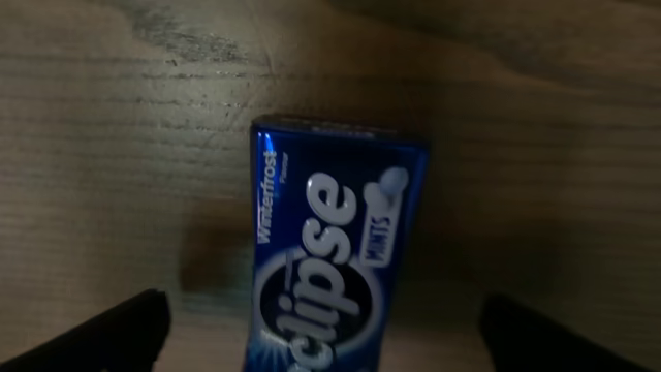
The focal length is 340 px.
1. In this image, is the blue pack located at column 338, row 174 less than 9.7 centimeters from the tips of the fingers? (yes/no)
Yes.
